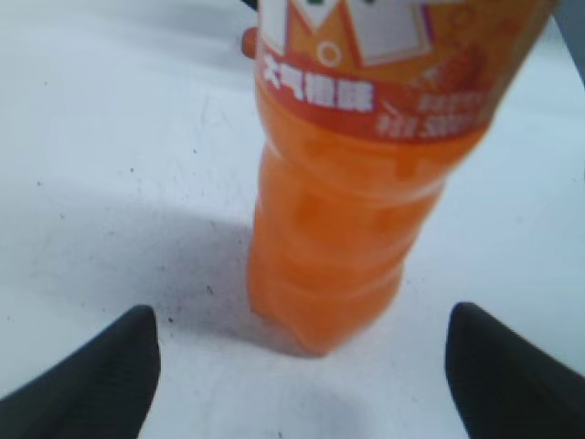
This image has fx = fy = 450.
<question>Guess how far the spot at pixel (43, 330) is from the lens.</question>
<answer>That's 163 mm.</answer>
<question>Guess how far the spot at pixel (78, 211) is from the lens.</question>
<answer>That's 200 mm.</answer>
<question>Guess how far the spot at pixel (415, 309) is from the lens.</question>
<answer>That's 188 mm.</answer>
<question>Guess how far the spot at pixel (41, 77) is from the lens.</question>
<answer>That's 259 mm.</answer>
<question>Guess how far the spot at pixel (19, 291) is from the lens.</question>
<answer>That's 172 mm.</answer>
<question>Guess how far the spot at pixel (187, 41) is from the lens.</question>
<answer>That's 302 mm.</answer>
